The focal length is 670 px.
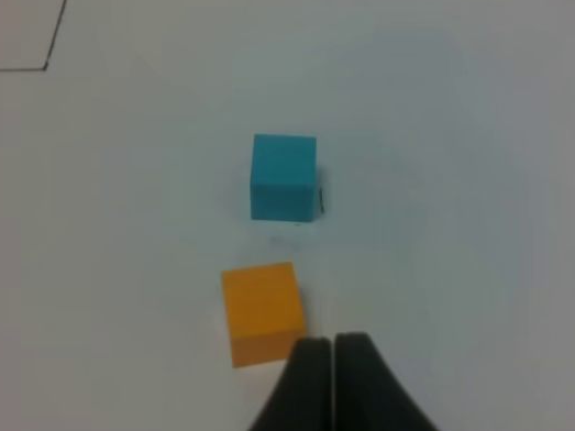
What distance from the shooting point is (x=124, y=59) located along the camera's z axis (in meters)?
0.525

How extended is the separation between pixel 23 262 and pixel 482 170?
31.2 cm

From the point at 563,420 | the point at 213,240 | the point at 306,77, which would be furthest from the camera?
the point at 306,77

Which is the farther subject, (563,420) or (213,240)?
(213,240)

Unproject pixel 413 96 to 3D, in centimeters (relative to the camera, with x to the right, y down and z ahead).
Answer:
(9.8, -9.3, 51.6)

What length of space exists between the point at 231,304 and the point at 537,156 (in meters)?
0.260

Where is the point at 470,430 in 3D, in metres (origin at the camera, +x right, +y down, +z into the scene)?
(0.100, 0.117, 0.369)

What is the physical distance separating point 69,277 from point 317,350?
0.335 metres

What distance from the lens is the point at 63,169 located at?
1.513 feet

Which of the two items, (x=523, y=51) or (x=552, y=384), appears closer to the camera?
(x=552, y=384)

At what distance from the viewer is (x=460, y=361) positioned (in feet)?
1.285

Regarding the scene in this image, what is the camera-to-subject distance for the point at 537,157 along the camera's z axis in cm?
48.4

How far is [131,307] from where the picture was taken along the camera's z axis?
0.405 m

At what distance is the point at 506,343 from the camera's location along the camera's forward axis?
39.9 centimetres

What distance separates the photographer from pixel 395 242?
43.8 cm

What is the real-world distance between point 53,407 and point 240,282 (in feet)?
0.392

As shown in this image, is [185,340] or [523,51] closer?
[185,340]

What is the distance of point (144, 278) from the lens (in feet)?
1.366

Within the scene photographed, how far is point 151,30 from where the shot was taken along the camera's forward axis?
1.792 ft

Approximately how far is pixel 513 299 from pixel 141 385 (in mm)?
229

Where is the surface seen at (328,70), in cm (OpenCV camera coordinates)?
(3.2, -11.5, 52.8)

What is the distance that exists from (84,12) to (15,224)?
0.688 ft

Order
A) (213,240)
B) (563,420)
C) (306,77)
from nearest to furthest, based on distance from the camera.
(563,420) < (213,240) < (306,77)
